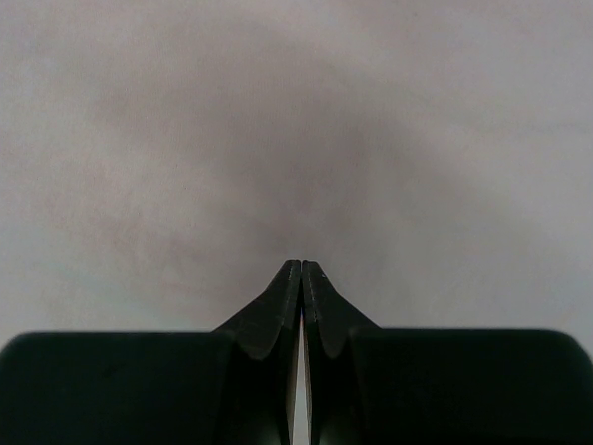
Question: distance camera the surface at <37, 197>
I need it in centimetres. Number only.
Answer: 14.1

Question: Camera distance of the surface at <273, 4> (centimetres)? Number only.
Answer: 12.9

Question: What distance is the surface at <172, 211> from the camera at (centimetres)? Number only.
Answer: 14.9

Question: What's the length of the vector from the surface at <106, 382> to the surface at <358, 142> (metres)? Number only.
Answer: 0.132

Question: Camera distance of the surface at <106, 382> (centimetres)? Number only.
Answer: 3.1

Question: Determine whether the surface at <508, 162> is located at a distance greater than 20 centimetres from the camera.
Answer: no

